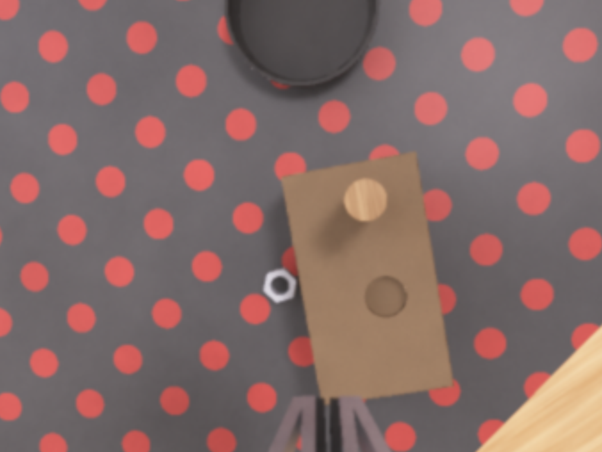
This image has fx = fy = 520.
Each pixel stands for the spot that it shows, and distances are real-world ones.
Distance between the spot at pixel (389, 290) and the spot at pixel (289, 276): 5 centimetres
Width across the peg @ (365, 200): 1 centimetre
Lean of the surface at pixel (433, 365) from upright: 90 degrees
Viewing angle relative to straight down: 6 degrees
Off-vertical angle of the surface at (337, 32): 90 degrees
